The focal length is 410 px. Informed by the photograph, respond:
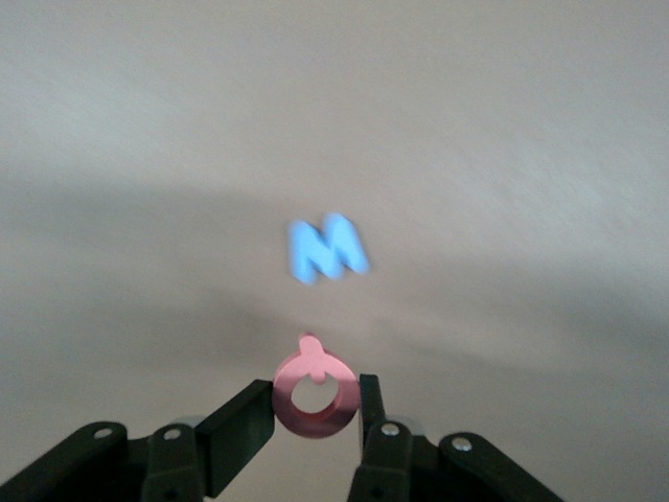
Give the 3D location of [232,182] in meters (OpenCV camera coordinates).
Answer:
(-0.058, -0.040, 0.222)

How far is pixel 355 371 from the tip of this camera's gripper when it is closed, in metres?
0.075

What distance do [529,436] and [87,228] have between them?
0.284 meters

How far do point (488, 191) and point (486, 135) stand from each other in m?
0.030

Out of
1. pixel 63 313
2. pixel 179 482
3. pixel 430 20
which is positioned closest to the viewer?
pixel 179 482

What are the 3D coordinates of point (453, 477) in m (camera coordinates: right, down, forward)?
(0.030, 0.057, 0.103)

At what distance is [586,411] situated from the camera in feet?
0.775

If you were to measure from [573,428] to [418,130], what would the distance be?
0.643 ft

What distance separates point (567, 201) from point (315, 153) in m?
0.140

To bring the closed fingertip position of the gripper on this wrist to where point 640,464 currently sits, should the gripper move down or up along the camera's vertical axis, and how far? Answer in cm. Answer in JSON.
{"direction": "down", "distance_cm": 6.3}

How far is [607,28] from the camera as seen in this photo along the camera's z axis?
0.207 meters

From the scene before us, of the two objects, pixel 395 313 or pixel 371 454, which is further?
pixel 395 313

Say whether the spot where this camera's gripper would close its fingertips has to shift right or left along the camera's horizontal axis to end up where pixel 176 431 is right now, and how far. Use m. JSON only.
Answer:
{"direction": "left", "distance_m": 0.034}

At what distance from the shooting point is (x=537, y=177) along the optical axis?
0.716 ft

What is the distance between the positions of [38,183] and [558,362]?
312 millimetres

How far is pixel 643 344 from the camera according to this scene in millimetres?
230

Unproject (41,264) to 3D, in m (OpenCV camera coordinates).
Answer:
(-0.171, 0.005, 0.231)

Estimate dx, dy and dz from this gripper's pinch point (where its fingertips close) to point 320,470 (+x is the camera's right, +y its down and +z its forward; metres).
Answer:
(0.000, 0.068, 0.080)

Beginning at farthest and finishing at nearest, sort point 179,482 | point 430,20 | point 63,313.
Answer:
point 63,313, point 430,20, point 179,482

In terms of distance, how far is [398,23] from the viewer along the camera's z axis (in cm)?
20.9

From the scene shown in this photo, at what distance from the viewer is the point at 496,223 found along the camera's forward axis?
0.729ft

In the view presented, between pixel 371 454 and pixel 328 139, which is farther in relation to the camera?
pixel 328 139

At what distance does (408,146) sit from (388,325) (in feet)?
0.327

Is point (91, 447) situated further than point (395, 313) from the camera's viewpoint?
No

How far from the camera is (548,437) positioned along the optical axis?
0.239 m

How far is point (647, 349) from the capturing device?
0.755 ft

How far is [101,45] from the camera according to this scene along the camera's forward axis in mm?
213
